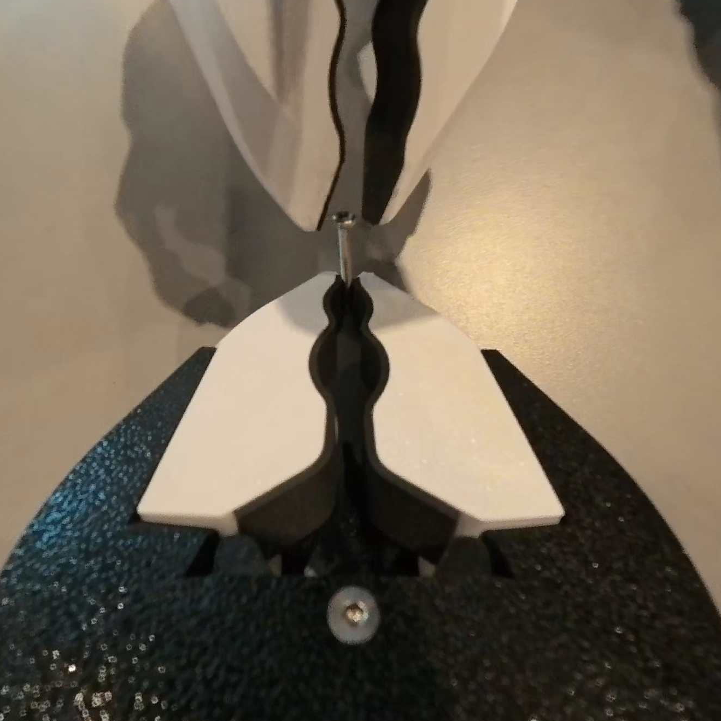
What distance separates the spot at 246,203 from the small metal screw at 344,250? Reply in plain English. 1.6 inches or so.
What distance separates the spot at 327,498 from the spot at 41,640? Reply in plain English. 1.6 inches or so.
What distance separates the spot at 502,13 from the spot at 377,220? Reply in plain English. 1.9 inches or so.
What distance separates the spot at 464,501 from the spot at 557,236? Reply in plain English. 4.4 inches or so.
If I'm looking through this camera, how far away is the small metal screw at 344,250? Reply in plain English. I'd estimate 5.6 inches.
How far away does the spot at 464,501 sit from the point where this was shot? Reply in plain English. 2.7 inches.
